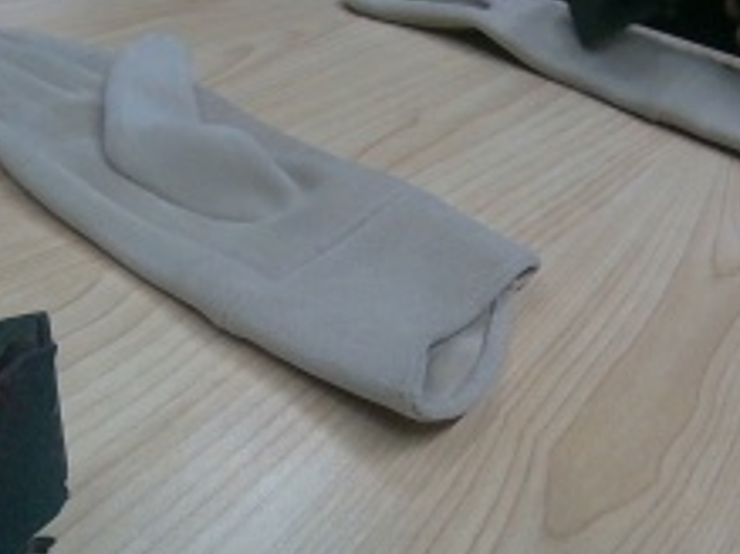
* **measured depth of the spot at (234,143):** 238 mm
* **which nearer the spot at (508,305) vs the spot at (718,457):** the spot at (718,457)
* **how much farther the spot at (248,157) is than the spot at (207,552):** 100 mm
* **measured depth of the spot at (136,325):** 184 mm
